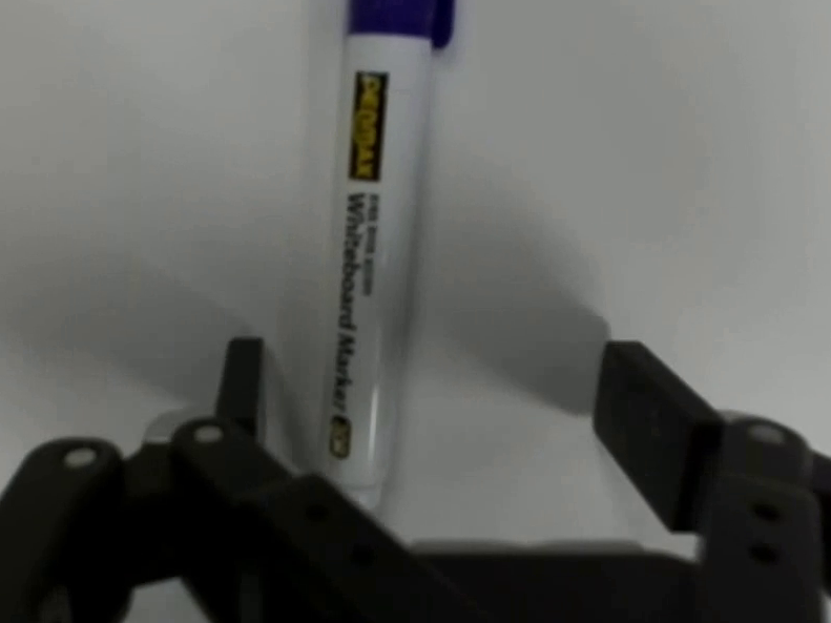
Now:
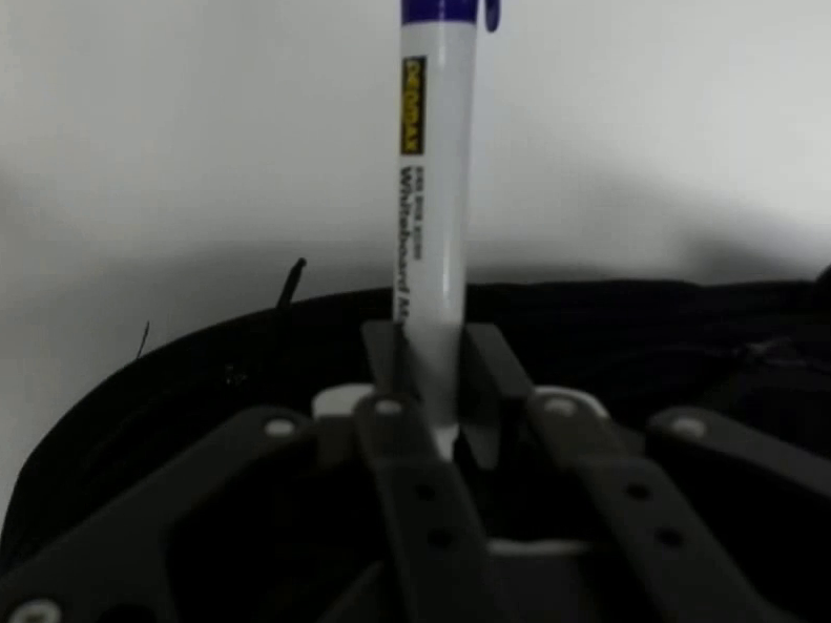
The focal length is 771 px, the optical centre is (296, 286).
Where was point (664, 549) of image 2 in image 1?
on the gripper
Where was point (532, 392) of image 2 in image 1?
on the gripper
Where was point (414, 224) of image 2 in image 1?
moved
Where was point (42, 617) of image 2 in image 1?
on the gripper
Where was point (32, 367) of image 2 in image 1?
out of view
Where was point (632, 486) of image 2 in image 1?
on the gripper
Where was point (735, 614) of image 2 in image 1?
on the gripper
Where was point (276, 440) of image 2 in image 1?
on the gripper
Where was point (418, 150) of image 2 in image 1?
moved
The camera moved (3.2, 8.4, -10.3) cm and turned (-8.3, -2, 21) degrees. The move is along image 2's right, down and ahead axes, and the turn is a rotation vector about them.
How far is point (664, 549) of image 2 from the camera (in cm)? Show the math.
Same point in image 1: it moves with the camera, so can't triangulate
Depth ≈ 8.7 cm
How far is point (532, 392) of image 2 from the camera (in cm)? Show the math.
Same point in image 1: it moves with the camera, so can't triangulate
Depth ≈ 13.5 cm
